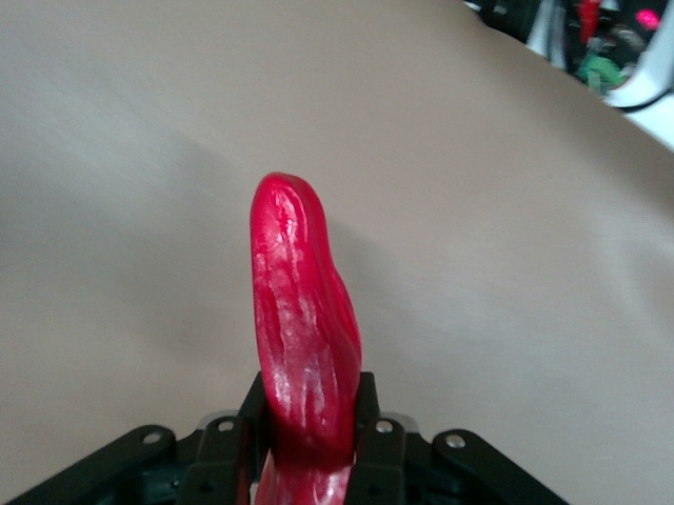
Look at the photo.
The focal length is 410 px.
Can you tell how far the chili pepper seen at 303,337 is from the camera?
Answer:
5.1 inches
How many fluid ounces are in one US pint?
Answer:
16 fluid ounces
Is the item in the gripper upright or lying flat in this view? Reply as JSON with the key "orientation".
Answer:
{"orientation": "upright"}
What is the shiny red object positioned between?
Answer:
The black gripper jaws
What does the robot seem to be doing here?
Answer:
Gripping a red pepper-like object
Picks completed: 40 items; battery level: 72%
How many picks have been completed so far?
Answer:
So far, 40 items have been picked.
